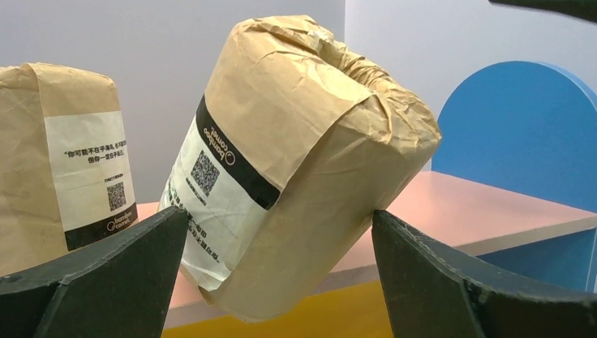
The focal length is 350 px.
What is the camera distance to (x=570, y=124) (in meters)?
0.316

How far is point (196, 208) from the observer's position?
0.466 feet

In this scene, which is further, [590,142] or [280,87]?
[590,142]

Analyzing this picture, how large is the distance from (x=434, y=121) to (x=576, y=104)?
264 millimetres

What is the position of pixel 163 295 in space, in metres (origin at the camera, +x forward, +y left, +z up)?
(0.122, 0.048, -0.045)

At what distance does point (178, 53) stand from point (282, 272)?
495 mm

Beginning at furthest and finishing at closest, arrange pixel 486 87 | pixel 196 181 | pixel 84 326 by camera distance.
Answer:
pixel 486 87, pixel 196 181, pixel 84 326

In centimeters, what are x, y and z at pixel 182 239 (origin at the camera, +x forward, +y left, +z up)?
(14.3, 4.8, -2.9)

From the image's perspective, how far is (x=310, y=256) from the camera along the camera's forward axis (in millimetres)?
141

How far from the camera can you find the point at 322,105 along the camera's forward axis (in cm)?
11.3

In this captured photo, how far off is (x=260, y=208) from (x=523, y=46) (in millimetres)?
370

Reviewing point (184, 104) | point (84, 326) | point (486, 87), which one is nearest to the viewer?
point (84, 326)

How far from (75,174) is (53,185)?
0.011 meters

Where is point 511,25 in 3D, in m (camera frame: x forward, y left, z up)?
(0.379, -0.227, 0.153)

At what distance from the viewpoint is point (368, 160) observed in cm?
11.9

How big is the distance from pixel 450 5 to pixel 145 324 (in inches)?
19.91

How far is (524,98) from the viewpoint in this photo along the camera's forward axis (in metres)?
0.354

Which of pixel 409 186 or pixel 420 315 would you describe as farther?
pixel 409 186

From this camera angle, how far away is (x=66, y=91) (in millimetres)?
166

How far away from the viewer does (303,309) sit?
0.384 m

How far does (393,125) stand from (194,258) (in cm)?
9.9

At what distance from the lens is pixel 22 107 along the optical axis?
0.501 ft

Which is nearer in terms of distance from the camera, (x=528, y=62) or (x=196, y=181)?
(x=196, y=181)
